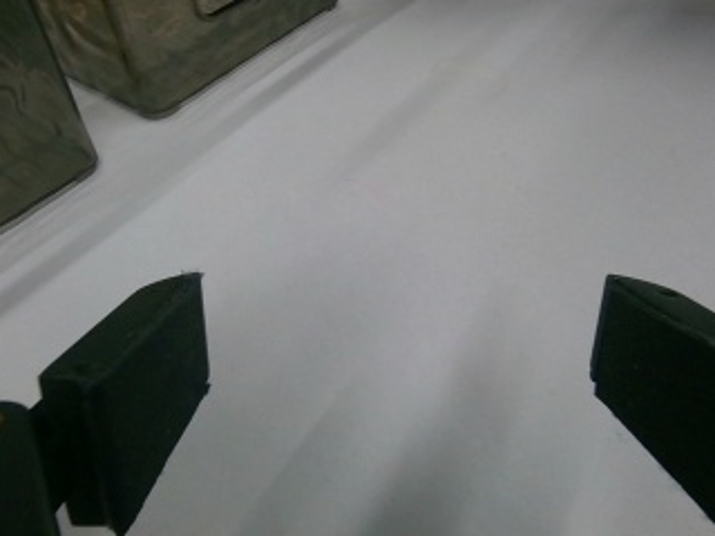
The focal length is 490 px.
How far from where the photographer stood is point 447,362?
0.504 ft

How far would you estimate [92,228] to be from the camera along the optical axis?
0.177 meters

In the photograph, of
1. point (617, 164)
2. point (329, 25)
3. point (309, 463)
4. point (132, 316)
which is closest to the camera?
point (132, 316)

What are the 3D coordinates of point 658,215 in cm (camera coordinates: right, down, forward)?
(12.5, -2.2, 20.0)

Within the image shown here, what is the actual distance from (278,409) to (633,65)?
27.2 centimetres

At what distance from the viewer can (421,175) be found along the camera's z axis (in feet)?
0.676

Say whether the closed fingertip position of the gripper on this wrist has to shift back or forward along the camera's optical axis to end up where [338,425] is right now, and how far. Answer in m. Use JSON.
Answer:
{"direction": "forward", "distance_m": 0.026}

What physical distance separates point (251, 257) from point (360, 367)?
5.7cm

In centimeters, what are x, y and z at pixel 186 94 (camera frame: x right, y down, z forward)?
(-7.9, -8.0, 22.2)

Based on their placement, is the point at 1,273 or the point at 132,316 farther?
the point at 1,273

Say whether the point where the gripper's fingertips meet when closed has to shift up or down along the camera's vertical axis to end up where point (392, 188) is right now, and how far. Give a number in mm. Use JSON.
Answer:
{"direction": "up", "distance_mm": 40}

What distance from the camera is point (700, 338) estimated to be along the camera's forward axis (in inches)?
2.86

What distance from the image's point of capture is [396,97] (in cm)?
24.0

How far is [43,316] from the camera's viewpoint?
154 millimetres

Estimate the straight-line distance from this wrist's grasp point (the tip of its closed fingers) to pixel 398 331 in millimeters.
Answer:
48

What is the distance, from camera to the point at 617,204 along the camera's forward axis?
20.3 cm

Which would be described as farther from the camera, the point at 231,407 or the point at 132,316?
the point at 231,407

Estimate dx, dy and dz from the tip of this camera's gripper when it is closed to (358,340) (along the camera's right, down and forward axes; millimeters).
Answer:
(-9, 16, 43)

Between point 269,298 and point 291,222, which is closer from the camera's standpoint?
point 269,298

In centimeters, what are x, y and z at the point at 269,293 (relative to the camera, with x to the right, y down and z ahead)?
(-3.0, 0.9, 16.5)

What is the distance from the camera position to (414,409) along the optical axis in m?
0.144

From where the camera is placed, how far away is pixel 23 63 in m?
0.154

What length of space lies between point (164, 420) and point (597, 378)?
0.266ft

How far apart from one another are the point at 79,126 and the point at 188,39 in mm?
62

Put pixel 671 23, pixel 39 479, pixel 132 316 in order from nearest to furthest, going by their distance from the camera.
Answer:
pixel 39 479, pixel 132 316, pixel 671 23

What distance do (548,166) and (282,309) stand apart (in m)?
0.136

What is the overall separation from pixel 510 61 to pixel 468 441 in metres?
0.215
